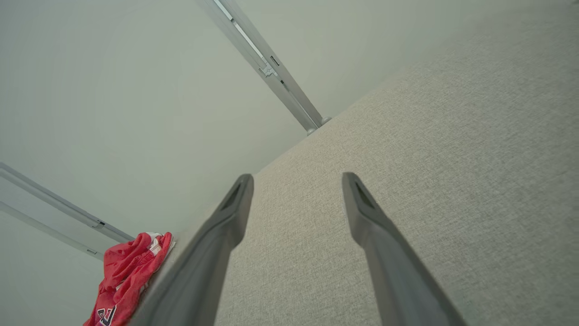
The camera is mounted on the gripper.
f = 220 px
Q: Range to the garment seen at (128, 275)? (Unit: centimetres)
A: 46.5
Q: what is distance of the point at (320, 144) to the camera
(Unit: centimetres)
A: 39.5
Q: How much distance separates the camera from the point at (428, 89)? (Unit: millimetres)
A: 305
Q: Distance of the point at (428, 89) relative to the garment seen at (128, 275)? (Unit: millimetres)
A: 657
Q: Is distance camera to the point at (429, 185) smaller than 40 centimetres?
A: yes
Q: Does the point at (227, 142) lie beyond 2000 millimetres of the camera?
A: no
